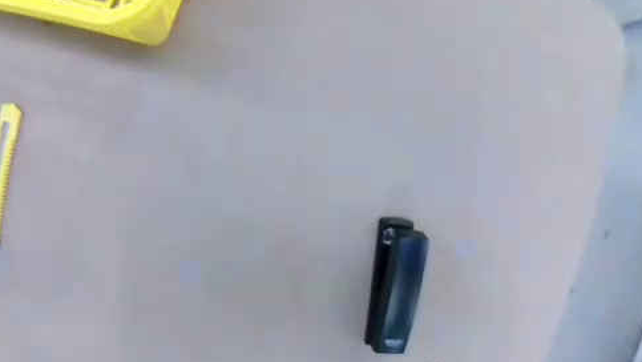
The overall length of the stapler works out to 118 millimeters.
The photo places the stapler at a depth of 387 millimeters.
